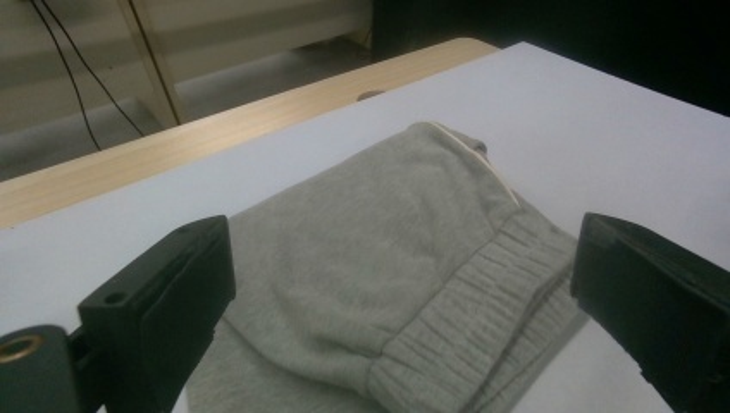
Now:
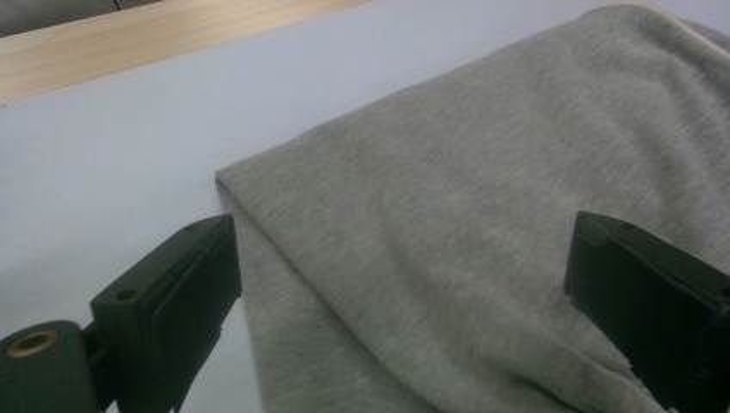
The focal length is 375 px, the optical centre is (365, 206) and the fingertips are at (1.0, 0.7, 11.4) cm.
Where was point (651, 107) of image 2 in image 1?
[431, 182]
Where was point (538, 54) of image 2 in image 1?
[374, 156]
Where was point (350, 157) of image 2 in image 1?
[250, 233]
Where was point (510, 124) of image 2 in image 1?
[353, 202]
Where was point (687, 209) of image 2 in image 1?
[445, 238]
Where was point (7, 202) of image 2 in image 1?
[12, 291]
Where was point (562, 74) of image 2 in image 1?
[386, 167]
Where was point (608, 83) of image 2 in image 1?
[411, 170]
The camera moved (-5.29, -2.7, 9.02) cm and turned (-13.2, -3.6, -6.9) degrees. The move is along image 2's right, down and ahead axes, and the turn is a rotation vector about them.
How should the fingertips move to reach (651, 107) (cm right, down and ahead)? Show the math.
Match in image 1: (431, 182)
Lens distortion: small
With the camera's turn undone = (431, 182) rotated by (13.2, 3.6, 6.9) degrees = (467, 102)
Shift in x = 467 − 651 = -184 px
Pixels from centre = 467 − 365 = 102 px
Depth = (focal length × move right − pixels from centre × move ahead) / shift = (375 × (-5.29) − 102 × 9.02) / (-184) = (-1983.75 − 920.04) / (-184) = -2903.79 / (-184) = 15.8 cm
Right of the camera ≈ 12.2 cm
Down from the camera ≈ -4.2 cm
Offset = (right, down, depth) − fingertips = (12.2, -4.2, 15.8) − (1.0, 0.7, 11.4) = (11.2, -4.9, 4.4) cm
Between the fingers? no
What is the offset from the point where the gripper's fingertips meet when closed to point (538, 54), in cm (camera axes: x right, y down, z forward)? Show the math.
Match in image 1: (374, 156)
Lens distortion: small
With the camera's turn undone = (374, 156) rotated by (13.2, 3.6, 6.9) degrees = (411, 66)
Shift in x = 411 − 538 = -127 px
Pixels from centre = 411 − 365 = 46 px
Depth = (focal length × move right − pixels from centre × move ahead) / shift = (375 × (-5.29) − 46 × 9.02) / (-127) = (-1983.75 − 414.92) / (-127) = -2398.67 / (-127) = 18.9 cm
Right of the camera ≈ 8.8 cm
Down from the camera ≈ -7.8 cm
Offset = (right, down, depth) − fingertips = (8.8, -7.8, 18.9) − (1.0, 0.7, 11.4) = (7.8, -8.5, 7.5) cm
Between the fingers? no
